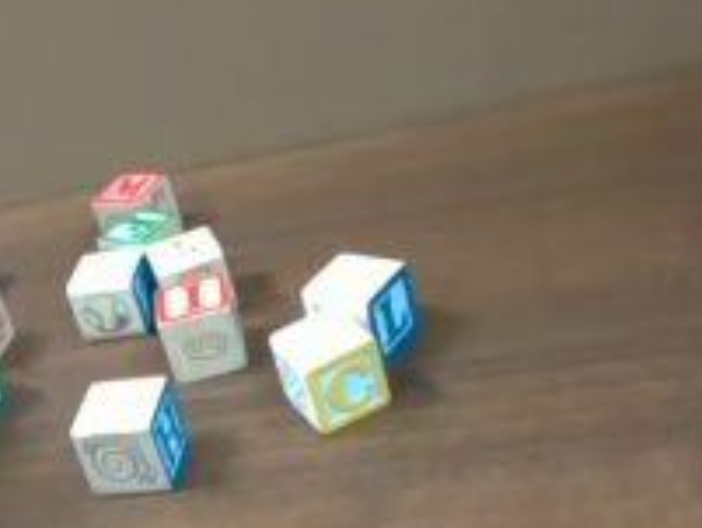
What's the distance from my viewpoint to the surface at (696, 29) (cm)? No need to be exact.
60
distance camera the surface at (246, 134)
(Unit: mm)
632
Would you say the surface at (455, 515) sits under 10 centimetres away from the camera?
no
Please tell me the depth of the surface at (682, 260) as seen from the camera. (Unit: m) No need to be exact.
0.46
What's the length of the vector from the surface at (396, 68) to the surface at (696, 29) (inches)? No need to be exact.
6
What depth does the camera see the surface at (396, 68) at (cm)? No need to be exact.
61
